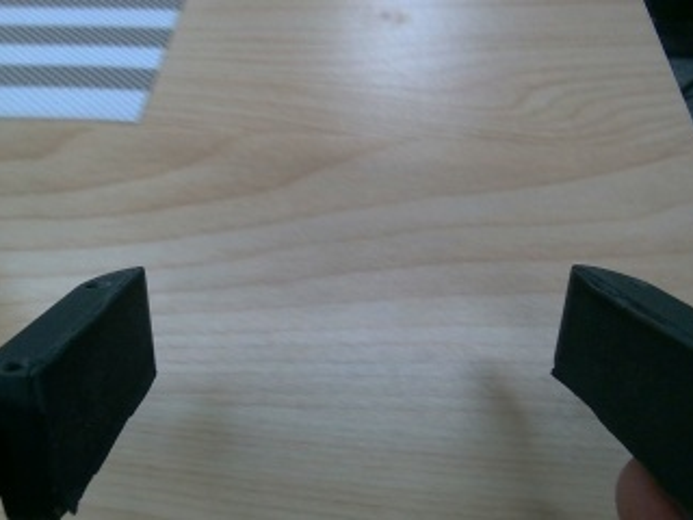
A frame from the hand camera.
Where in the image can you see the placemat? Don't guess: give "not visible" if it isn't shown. x=9, y=57
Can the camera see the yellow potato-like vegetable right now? Nope.
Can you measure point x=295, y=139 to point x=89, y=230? About 6.9 centimetres.
